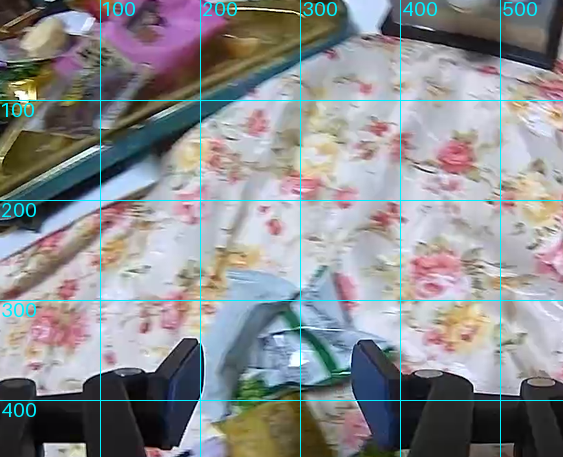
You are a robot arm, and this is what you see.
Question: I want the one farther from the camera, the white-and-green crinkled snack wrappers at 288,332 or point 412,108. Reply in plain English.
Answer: That would be point 412,108.

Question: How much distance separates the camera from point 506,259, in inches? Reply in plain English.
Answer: Approximately 9.5 inches.

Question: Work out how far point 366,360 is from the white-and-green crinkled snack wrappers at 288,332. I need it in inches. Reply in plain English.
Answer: Estimated: 4.6 inches.

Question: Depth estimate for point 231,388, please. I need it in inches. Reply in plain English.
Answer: It's 9.8 inches away.

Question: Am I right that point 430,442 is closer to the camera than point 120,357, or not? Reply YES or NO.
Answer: YES

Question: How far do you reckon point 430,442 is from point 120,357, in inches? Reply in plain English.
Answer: I get 10.0 inches.

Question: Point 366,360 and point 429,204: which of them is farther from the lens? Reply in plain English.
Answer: My answer is point 429,204.

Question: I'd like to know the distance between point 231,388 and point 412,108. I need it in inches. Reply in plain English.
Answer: Just about 7.5 inches.

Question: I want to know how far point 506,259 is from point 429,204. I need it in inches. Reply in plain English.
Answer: It's about 2.2 inches.

